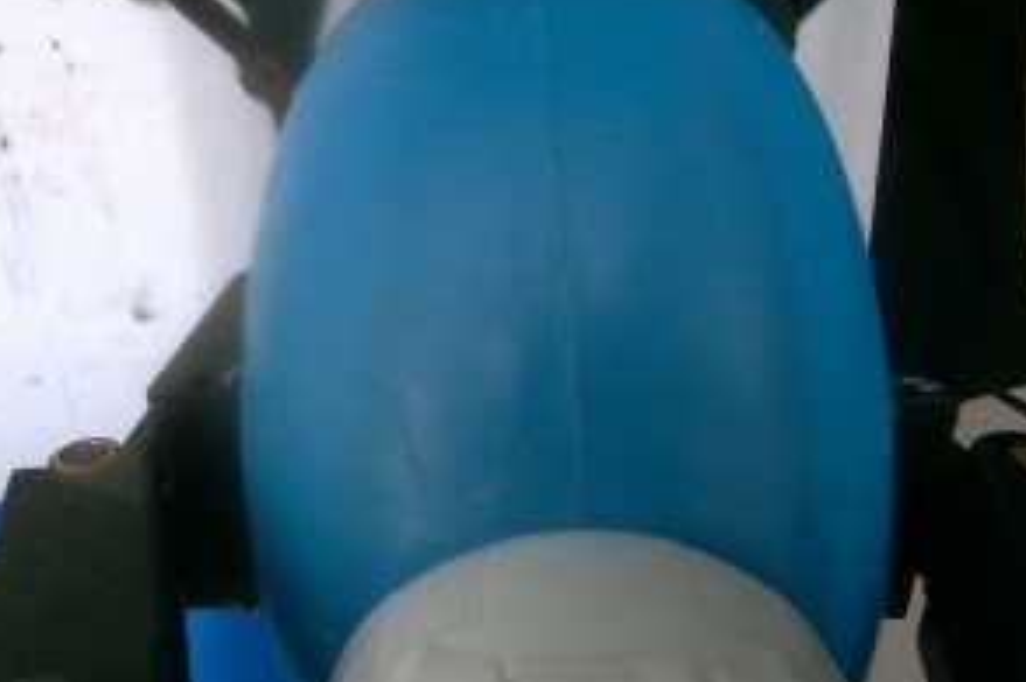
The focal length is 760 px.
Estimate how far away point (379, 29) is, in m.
0.079
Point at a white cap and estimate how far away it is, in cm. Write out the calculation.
Location: (569, 617)
Edge pixels: (369, 619), (800, 619)
Apparent size = 800 - 369 = 431 px
Physical size ≈ 3.3 cm
Depth = focal length × physical size / apparent size = 760 × 3.3 / 431 = 5.8 cm
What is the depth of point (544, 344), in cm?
6.5
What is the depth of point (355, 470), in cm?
6.6
